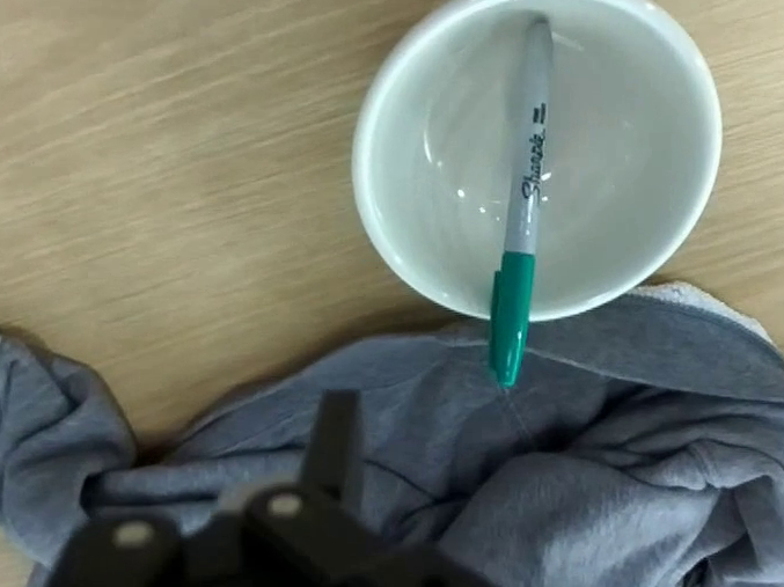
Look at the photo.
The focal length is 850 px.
From the viewpoint of this photo, the small white bowl located at 607,162 is 35.5cm away.
The distance separating the small white bowl located at 607,162 and the green-capped Sharpie located at 525,210 is roughly 5.3cm.
The span of the small white bowl located at 607,162 from edge to edge is 12.9cm.
In this image, the depth of the green-capped Sharpie located at 525,210 is roughly 32.6cm.
